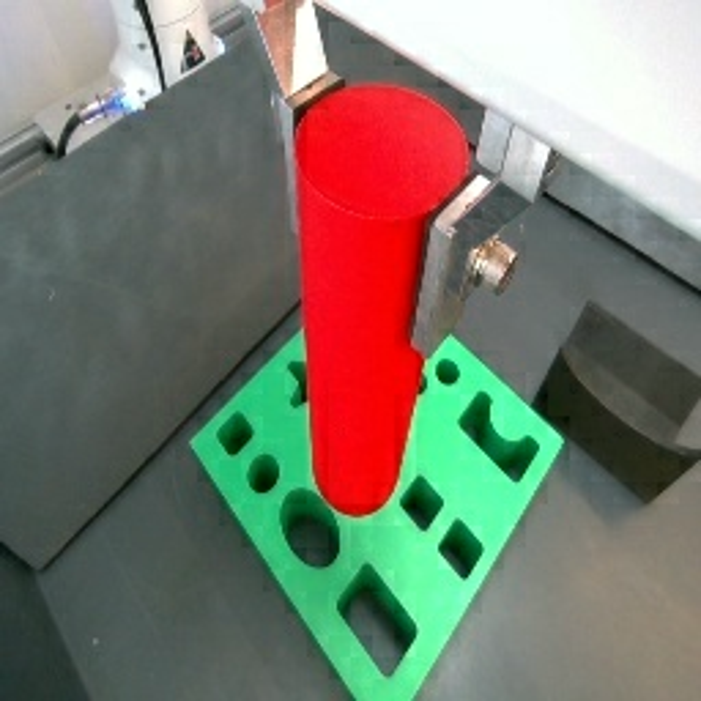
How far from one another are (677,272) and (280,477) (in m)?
0.493

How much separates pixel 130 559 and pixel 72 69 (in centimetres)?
64.5

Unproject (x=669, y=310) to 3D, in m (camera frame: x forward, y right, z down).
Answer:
(0.487, 0.376, -0.037)

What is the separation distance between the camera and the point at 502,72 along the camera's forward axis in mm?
72

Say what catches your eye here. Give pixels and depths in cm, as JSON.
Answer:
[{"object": "fixture", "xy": [628, 390], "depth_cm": 43.0}]

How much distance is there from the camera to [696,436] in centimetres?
39.5

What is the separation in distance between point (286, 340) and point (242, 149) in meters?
0.155

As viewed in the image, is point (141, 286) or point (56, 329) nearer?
point (56, 329)

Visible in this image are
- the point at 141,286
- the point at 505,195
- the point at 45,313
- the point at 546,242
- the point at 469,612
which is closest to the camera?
the point at 505,195

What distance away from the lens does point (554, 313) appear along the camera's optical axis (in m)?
0.489

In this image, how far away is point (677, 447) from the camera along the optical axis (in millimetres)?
340

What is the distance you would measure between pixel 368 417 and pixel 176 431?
314 mm

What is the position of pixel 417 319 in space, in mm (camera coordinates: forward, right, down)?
(137, 24, -8)

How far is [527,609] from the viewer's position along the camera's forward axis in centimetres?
34.9

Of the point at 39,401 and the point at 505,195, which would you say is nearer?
the point at 505,195

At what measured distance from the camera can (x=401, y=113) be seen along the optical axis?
0.136m

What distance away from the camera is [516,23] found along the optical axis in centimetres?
6.7

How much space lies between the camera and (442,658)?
0.335 metres
